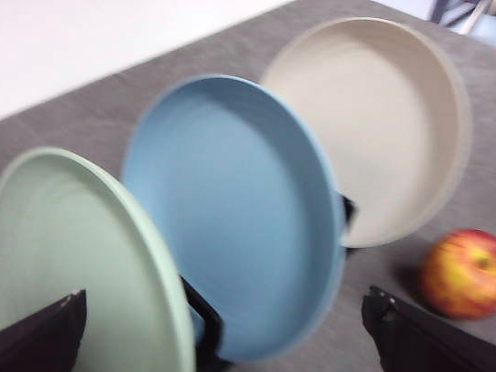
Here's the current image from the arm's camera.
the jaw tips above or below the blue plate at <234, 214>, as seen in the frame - Below.
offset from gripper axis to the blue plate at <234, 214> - Right by 0.2 inches, then down by 1.3 inches.
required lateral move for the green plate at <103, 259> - Left.
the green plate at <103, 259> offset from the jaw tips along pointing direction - 4.3 inches.
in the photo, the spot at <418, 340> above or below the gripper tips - Below.
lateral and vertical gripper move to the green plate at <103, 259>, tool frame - Left by 2.9 inches, then down by 1.5 inches.
